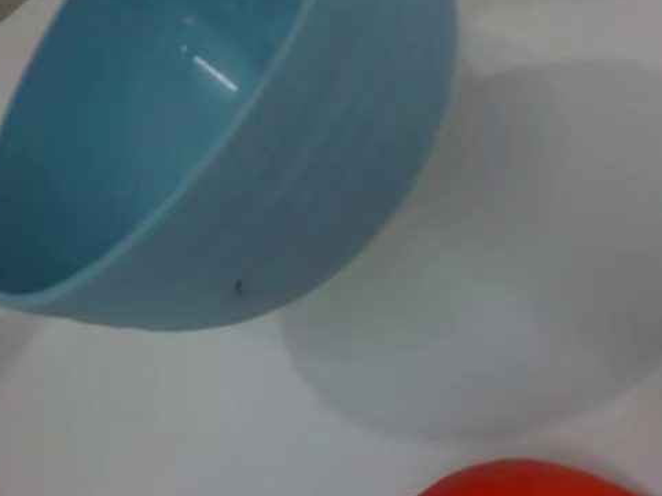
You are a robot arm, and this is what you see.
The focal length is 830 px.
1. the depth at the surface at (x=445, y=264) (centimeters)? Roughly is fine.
Roughly 29 cm
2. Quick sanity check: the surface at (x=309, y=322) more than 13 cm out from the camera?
Yes
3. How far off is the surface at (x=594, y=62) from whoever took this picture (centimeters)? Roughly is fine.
Roughly 31 cm
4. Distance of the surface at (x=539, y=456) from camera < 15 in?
Yes
